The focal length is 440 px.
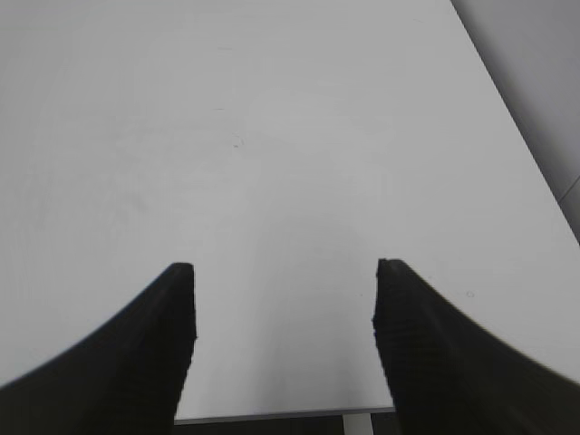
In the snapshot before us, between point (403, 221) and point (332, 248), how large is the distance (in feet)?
0.246

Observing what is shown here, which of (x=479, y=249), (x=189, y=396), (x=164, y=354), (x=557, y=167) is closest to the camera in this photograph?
(x=164, y=354)

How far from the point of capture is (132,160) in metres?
0.449

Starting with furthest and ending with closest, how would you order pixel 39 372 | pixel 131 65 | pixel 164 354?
pixel 131 65
pixel 164 354
pixel 39 372

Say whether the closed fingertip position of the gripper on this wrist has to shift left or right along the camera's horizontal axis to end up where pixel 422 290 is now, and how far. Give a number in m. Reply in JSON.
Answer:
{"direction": "right", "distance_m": 0.030}

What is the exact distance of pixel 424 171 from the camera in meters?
0.451

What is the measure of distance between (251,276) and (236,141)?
0.161 meters

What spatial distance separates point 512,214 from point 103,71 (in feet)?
1.563

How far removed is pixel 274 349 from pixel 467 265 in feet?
0.595

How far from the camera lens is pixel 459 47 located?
58.5cm

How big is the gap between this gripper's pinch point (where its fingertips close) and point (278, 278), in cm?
25.5

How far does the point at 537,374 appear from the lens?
0.070m

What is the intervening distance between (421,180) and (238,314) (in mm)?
223

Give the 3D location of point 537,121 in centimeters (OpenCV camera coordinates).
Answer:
(28.9, -9.4, 52.8)

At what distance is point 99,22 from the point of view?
1.953 feet

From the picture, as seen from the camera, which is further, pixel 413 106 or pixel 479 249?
pixel 413 106

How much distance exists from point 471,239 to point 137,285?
0.961 ft

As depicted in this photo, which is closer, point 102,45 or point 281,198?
point 281,198

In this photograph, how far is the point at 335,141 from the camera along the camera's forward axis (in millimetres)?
474

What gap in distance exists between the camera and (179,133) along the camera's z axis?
47.4cm

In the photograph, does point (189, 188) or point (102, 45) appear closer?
point (189, 188)

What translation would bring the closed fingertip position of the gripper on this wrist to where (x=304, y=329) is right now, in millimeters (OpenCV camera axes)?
(10, 74, 225)

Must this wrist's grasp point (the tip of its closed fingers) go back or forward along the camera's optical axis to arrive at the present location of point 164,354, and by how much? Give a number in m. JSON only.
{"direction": "back", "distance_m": 0.027}

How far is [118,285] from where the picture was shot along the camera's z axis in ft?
1.195

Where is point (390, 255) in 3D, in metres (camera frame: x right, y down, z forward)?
(0.086, 0.047, 0.390)

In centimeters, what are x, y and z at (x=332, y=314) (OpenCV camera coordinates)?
(3.2, 9.0, 35.4)

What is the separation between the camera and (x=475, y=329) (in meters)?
0.084
